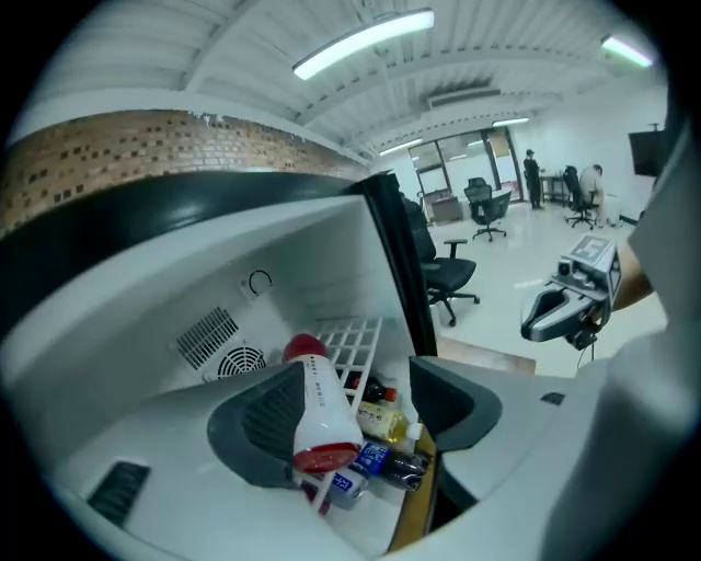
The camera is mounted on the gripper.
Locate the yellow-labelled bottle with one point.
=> (387, 418)
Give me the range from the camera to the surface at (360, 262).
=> 26.1 cm
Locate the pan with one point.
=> I can't see the pan here.
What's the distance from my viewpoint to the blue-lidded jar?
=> I don't see the blue-lidded jar anywhere in the frame.
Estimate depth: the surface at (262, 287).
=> 28.1 cm
